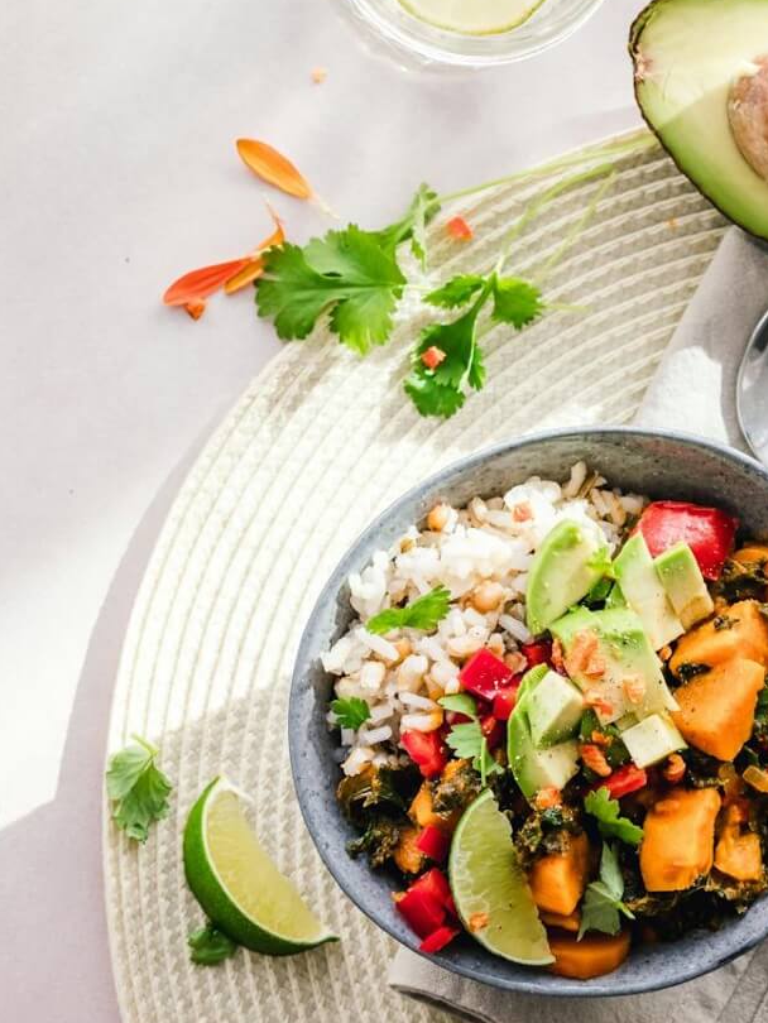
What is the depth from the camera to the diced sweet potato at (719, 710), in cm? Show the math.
Opposite edges: (730, 659), (730, 762)
Actual size parallel to the image plane ≈ 2.6 cm
Size in the image = 762 - 659 = 103 px
Focal length ≈ 3300 px
Distance = focal length * actual size / size in the image = 3300 * 2.6 / 103 = 83.3 cm
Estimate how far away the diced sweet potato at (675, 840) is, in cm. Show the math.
Opposite edges: (686, 788), (670, 892)
Actual size parallel to the image plane ≈ 2.7 cm
Size in the image = sqrt((686 - 670)^2 + (892 - 788)^2) = 105 px
Distance = focal length * actual size / size in the image = 3300 * 2.7 / 105 = 84.9 cm
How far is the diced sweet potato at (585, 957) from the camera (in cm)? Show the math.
Opposite edges: (550, 951), (630, 948)
Actual size parallel to the image plane ≈ 2.1 cm
Size in the image = sqrt((630 - 550)^2 + (951 - 948)^2) = 80 px
Distance = focal length * actual size / size in the image = 3300 * 2.1 / 80 = 86.6 cm
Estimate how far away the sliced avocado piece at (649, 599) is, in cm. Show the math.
Opposite edges: (623, 545), (668, 645)
Actual size parallel to the image plane ≈ 2.8 cm
Size in the image = sqrt((668 - 623)^2 + (645 - 545)^2) = 110 px
Distance = focal length * actual size / size in the image = 3300 * 2.8 / 110 = 84.0 cm
